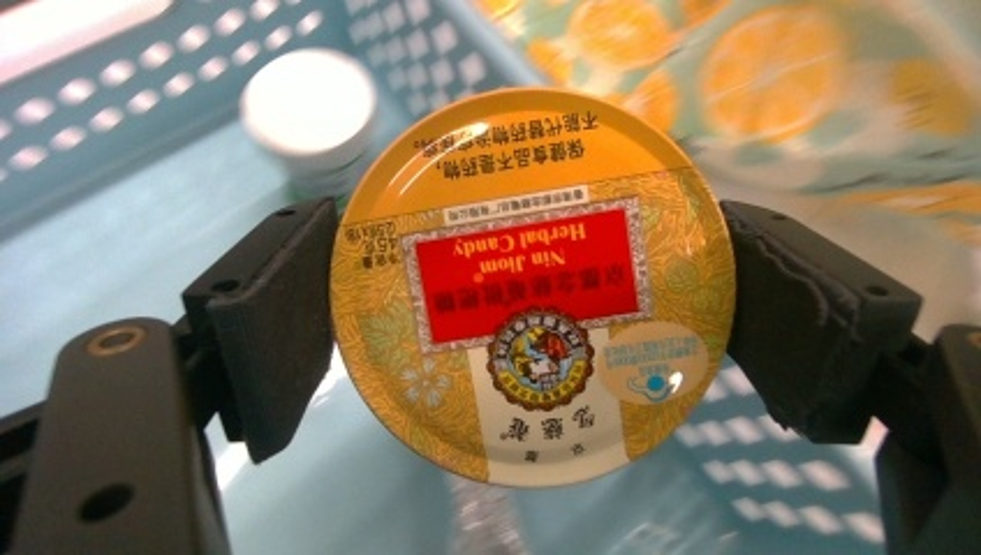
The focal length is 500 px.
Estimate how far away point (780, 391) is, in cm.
7.6
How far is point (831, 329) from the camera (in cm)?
6.6
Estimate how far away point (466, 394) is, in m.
0.078
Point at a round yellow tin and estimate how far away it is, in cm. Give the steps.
Location: (533, 271)
Opposite edges: (332, 286), (734, 286)
Apparent size = 734 - 332 = 402 px
Actual size ≈ 6.4 cm
Distance from the camera = focal length · actual size / apparent size = 500 · 6.4 / 402 = 8.0 cm
